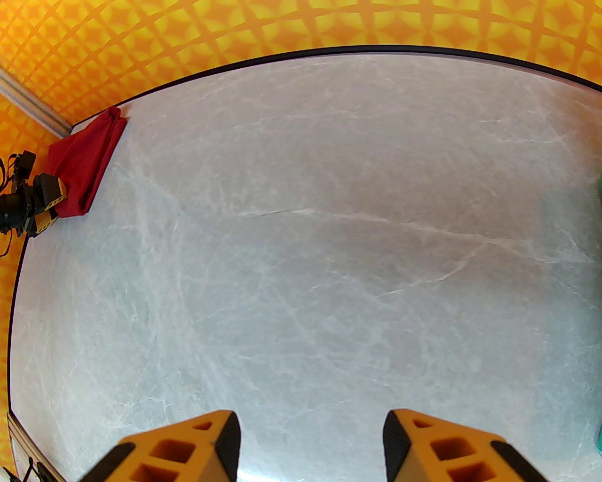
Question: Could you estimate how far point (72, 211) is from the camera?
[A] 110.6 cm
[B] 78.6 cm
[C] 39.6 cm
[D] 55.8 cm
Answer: C

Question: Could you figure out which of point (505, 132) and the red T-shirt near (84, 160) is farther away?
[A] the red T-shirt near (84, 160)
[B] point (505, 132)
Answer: A

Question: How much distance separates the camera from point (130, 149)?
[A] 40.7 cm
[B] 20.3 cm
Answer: A

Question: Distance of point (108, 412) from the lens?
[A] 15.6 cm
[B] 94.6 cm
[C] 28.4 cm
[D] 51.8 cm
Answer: C

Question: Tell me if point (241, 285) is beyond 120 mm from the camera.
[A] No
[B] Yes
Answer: B

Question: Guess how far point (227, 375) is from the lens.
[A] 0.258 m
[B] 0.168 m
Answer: A

